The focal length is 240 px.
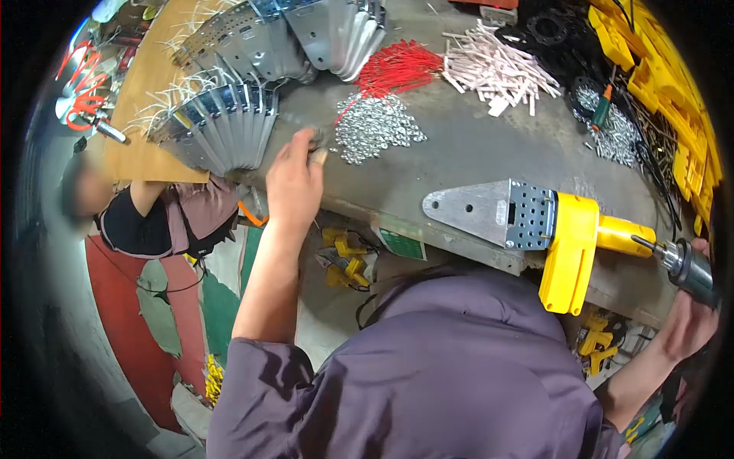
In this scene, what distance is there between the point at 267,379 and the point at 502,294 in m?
0.292

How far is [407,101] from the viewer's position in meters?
0.254

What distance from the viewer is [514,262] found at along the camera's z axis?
221 millimetres

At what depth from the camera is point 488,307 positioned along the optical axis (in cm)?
25.8

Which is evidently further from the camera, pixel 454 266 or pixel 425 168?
pixel 454 266

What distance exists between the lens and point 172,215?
627 millimetres

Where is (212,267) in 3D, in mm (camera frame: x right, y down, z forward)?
(-1429, 254, 1758)

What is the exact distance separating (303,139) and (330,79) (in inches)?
5.69

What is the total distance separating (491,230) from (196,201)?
962 mm

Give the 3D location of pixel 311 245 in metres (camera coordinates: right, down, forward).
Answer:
(-0.342, 0.039, 1.321)

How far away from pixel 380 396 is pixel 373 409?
0.012m

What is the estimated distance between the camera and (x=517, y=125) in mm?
204

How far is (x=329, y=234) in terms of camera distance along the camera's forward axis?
1210mm

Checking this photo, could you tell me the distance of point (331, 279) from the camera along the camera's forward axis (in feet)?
4.025

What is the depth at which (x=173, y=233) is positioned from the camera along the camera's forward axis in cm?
64.8

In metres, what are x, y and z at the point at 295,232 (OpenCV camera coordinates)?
(-0.092, -0.008, 0.274)

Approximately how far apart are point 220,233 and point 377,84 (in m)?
0.919

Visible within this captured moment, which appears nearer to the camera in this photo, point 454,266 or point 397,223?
point 397,223

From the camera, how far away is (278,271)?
0.905 ft

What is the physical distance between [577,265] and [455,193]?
0.475ft
